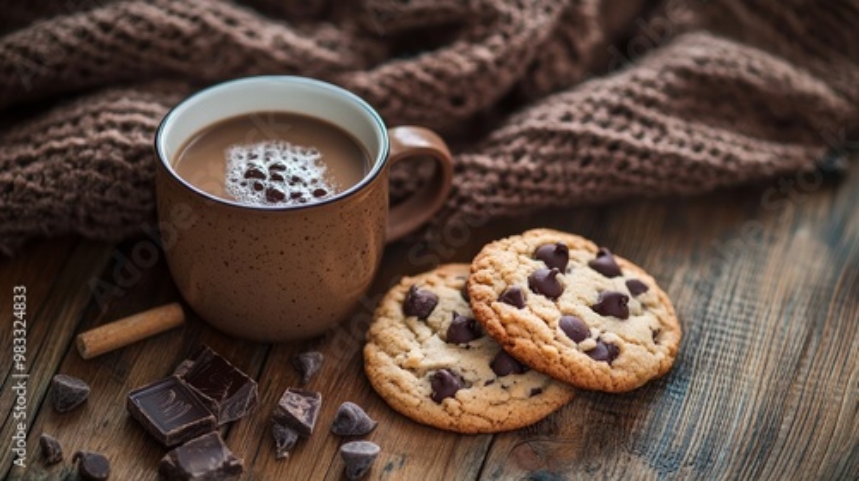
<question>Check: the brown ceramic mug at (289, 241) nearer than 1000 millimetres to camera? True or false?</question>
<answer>True.</answer>
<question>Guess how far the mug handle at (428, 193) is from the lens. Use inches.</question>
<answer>25.6 inches.</answer>
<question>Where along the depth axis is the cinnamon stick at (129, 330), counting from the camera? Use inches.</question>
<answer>24.0 inches.</answer>
